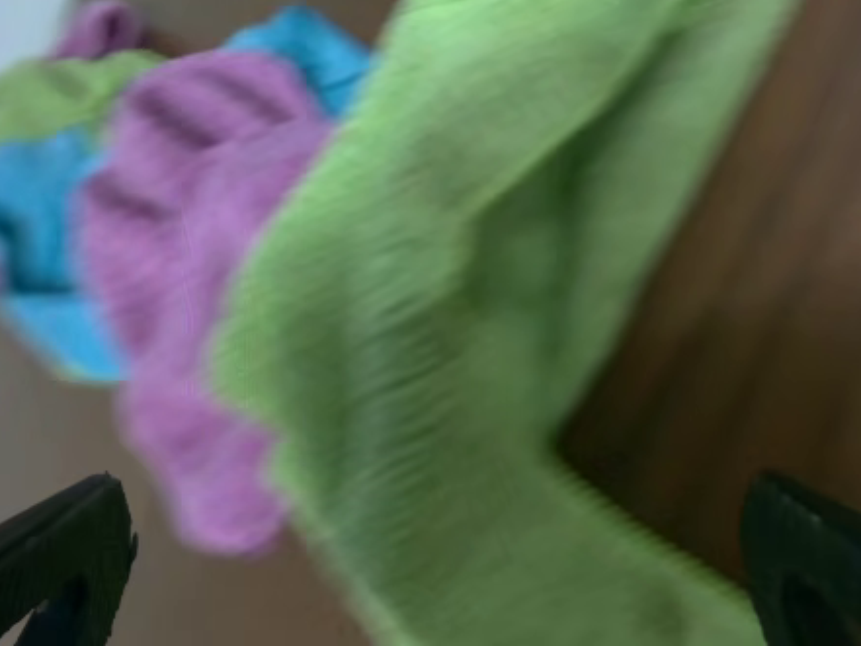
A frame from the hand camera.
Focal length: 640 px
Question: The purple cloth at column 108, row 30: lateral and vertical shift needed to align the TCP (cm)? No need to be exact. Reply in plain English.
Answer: Translate 20 cm left and 6 cm up.

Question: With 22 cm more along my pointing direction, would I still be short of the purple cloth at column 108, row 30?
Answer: yes

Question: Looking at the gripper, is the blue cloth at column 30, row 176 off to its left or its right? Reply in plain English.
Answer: Left.

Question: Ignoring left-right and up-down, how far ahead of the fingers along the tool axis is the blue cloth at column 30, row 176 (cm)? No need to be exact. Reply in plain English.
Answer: Close to 24 cm.

